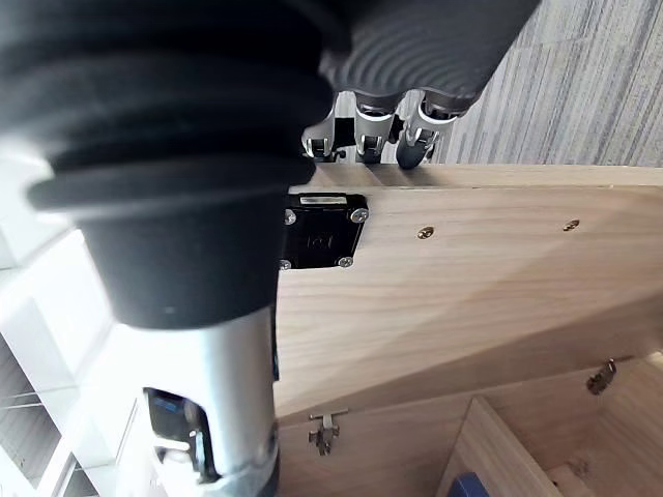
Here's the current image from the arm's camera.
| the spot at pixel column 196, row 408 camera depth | 68 mm. |
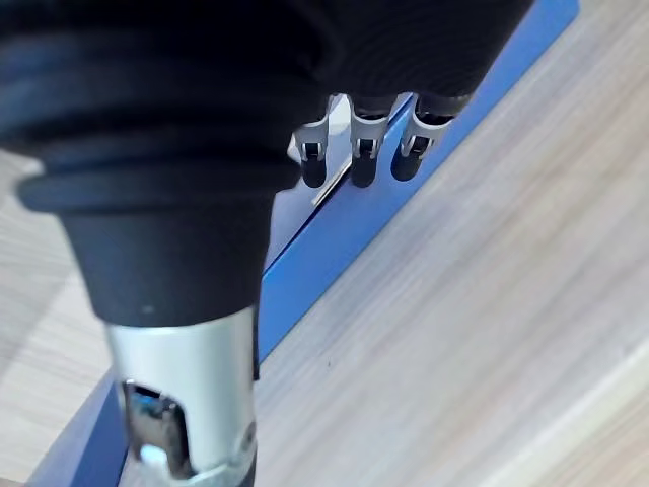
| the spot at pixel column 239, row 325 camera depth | 65 mm. |
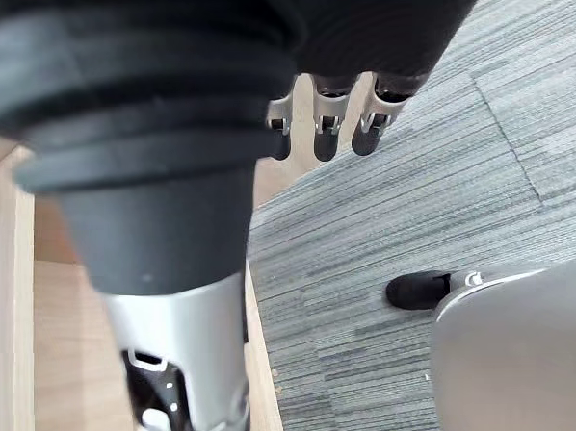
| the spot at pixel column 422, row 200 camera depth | 597 mm. |
